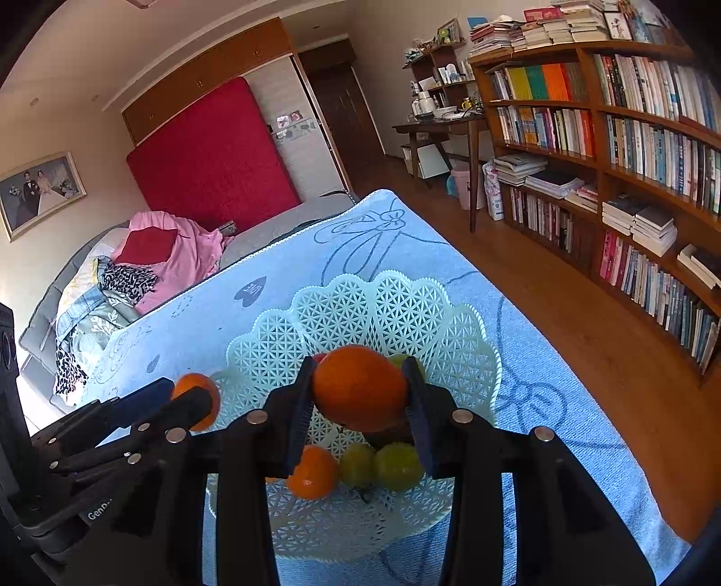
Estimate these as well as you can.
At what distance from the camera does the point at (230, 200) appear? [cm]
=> Maybe 278.6 cm.
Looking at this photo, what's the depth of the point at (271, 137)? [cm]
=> It's 263.1 cm away.
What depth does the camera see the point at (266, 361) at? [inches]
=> About 9.4 in.
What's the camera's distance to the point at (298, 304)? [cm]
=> Roughly 25.2 cm.
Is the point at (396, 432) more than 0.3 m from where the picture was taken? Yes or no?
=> No.
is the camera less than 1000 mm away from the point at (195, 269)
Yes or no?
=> No.
